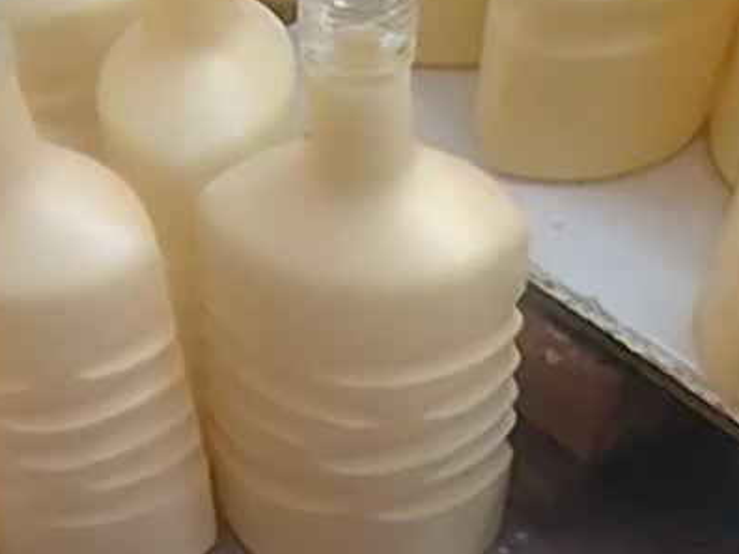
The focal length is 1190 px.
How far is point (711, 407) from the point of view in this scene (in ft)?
1.23

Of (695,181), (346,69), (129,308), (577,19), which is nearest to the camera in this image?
(346,69)

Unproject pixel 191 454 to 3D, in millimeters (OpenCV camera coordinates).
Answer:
(-64, 63, 417)

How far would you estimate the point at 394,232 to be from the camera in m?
0.34

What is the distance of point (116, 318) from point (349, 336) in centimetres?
7.1

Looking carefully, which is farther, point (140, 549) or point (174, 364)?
point (140, 549)

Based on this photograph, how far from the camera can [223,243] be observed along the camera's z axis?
36.1cm

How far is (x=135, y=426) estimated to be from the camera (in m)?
0.39

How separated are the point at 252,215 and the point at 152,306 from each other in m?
0.04

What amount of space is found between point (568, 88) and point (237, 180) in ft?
0.40

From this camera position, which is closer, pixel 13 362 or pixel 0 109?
pixel 0 109

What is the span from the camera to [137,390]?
0.38 meters

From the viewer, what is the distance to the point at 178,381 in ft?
1.29

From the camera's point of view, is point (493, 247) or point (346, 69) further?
point (493, 247)

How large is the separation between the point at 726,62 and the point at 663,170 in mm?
42

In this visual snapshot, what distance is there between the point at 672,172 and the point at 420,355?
0.14 meters

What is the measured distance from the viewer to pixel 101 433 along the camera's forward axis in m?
0.39

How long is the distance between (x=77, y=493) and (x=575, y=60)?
0.22 m

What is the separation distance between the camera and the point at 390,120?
331 millimetres

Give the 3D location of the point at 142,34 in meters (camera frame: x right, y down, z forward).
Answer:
(-0.077, -0.082, 0.396)

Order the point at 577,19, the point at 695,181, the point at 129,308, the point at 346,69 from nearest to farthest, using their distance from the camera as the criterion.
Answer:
the point at 346,69 < the point at 129,308 < the point at 577,19 < the point at 695,181

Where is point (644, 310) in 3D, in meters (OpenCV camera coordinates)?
(0.090, 0.011, 0.406)

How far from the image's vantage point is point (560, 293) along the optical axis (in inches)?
15.91
